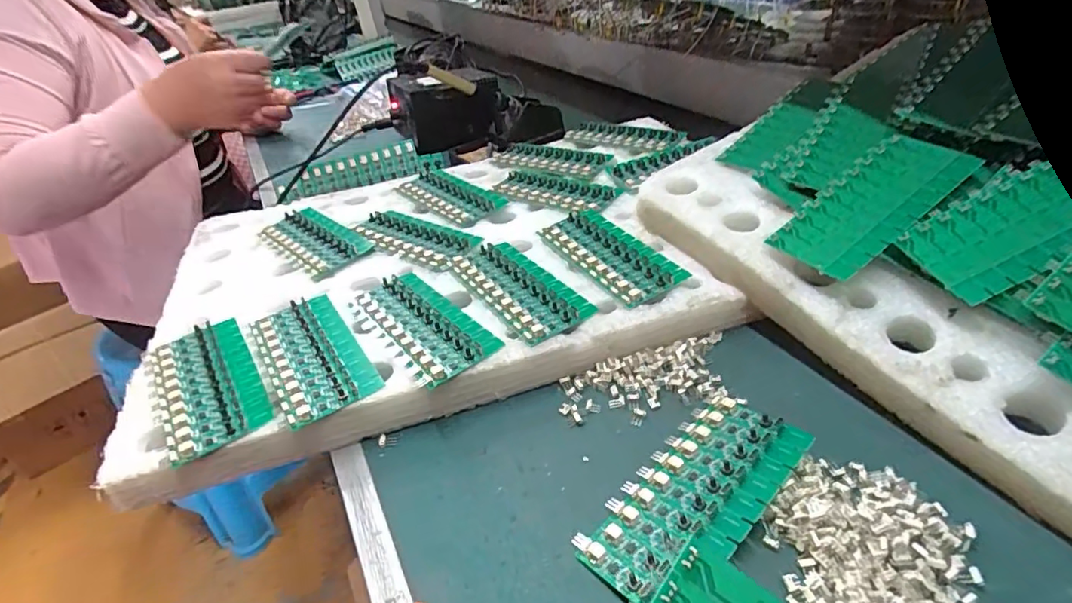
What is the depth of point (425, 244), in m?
0.521
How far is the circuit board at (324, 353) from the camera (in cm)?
39.8
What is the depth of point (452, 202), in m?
0.590
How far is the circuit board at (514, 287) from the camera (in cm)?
44.0
